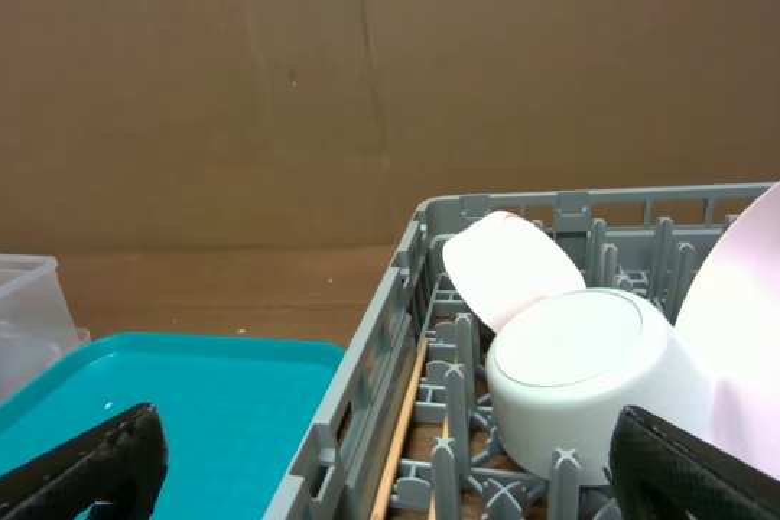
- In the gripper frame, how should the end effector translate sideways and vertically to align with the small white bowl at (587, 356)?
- 9.6 centimetres right and 6.5 centimetres down.
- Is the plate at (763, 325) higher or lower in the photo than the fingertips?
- Higher.
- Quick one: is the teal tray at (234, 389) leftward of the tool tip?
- Yep.
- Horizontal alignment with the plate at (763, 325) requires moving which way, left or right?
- Right.
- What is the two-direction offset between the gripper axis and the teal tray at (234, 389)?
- 13.1 centimetres left and 19.8 centimetres down.
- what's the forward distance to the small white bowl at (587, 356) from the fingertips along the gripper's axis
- 11.4 centimetres.
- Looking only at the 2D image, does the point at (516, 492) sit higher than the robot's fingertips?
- Nope.
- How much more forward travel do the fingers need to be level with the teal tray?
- 24.5 centimetres.
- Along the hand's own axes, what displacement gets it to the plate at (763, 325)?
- 19.1 centimetres right, 5.8 centimetres down and 13.0 centimetres forward.
